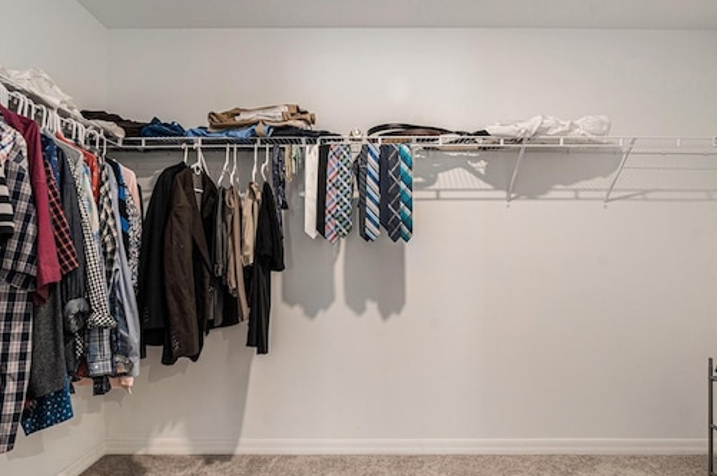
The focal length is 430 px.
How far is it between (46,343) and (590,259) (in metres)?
2.63

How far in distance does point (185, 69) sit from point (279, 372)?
1.89 meters

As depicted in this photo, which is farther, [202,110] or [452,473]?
[202,110]

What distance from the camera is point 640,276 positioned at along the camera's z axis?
2483 mm

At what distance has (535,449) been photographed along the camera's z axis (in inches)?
94.8

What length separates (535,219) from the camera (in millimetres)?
2533

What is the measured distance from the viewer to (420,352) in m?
2.52

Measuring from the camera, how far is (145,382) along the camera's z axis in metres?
2.56

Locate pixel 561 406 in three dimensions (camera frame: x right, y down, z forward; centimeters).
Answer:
(119, 99, 245)

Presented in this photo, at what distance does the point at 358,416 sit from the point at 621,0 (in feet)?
8.93

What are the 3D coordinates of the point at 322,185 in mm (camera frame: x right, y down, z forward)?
(-183, -275, 2306)

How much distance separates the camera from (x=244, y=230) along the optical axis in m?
2.28

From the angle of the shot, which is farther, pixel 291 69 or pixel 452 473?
pixel 291 69

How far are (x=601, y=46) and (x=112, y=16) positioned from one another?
2858 mm

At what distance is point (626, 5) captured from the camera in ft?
7.72

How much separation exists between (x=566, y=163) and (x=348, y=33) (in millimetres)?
1507

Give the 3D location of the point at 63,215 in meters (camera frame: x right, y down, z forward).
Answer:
(-1.03, -0.08, 1.58)

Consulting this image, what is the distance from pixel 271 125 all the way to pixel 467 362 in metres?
1.74

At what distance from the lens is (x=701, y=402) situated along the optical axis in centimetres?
240

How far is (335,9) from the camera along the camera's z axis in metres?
2.48

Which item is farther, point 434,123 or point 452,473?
point 434,123
